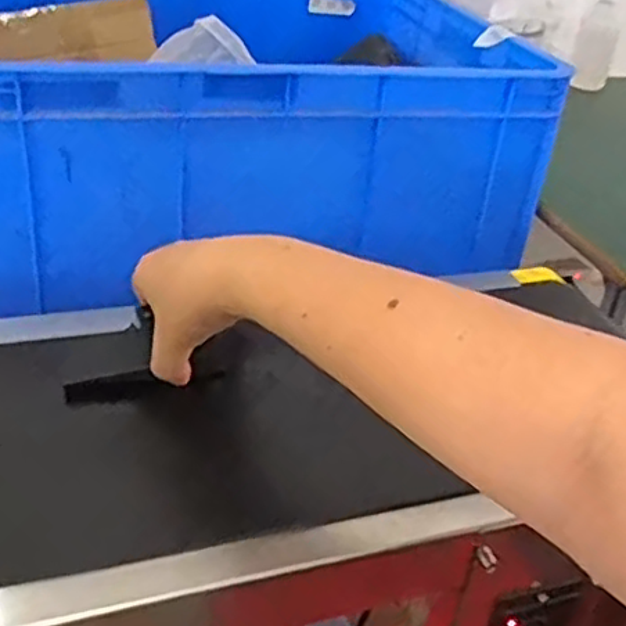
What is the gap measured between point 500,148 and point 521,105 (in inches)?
1.89

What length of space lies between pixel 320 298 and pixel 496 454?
110mm

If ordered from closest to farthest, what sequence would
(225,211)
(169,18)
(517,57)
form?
(225,211), (517,57), (169,18)

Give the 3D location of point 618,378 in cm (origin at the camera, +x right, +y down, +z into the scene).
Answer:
(11.4, 2.4, 29.3)

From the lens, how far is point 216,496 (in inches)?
20.50

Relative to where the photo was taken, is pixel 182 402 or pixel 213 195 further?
pixel 213 195

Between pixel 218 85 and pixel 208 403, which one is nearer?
pixel 208 403

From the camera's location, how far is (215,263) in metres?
0.424

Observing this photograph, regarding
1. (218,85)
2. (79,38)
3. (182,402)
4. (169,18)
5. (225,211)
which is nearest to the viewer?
(182,402)

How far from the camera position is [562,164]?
4.694ft

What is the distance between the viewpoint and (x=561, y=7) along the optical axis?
119.0 cm

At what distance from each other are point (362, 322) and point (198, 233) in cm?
39.2

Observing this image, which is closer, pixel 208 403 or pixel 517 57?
pixel 208 403

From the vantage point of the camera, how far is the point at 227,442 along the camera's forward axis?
52.1cm

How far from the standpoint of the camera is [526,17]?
1163mm

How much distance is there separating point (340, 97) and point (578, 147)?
33.69 inches

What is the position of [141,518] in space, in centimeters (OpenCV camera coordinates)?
(-11.1, 13.3, 52.4)

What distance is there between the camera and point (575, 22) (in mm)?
1217

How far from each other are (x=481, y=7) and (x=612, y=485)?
41.09 inches

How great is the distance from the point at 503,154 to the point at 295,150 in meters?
0.215

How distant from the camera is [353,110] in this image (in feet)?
2.271

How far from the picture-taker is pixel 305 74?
66.2 cm

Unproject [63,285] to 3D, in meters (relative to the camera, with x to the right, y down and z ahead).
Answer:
(-0.221, -0.025, 0.702)
